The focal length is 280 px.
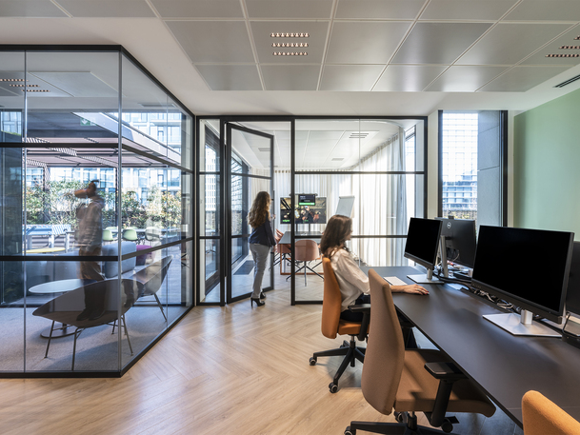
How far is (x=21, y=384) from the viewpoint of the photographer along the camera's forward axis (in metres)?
2.42

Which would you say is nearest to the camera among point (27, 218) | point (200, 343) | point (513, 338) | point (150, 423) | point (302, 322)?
point (513, 338)

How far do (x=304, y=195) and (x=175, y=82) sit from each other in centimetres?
233

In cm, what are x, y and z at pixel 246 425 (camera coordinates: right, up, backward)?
(-30, -145, -192)

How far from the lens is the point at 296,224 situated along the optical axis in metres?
4.46

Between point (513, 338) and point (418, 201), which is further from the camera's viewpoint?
point (418, 201)

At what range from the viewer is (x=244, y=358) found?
2.79 metres

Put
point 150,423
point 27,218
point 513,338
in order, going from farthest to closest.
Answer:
point 27,218, point 150,423, point 513,338

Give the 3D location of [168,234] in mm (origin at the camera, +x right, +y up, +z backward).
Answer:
(-1501, -212, -3433)

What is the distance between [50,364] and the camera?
8.22 feet

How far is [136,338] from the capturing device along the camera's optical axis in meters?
2.81

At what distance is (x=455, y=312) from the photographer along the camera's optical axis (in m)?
1.80

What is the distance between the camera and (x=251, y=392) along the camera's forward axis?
2.27 meters

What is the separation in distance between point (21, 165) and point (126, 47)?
1.38m

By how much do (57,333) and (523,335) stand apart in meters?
3.51

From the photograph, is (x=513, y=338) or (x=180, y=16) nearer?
(x=513, y=338)

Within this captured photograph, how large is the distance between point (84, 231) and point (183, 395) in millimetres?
1619

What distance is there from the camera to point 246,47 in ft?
7.91

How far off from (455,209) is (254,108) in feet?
11.5

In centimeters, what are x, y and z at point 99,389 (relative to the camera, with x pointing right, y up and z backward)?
(-159, -144, -233)

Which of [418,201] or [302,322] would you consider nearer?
[302,322]

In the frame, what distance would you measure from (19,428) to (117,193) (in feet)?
5.85

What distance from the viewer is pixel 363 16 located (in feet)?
6.57
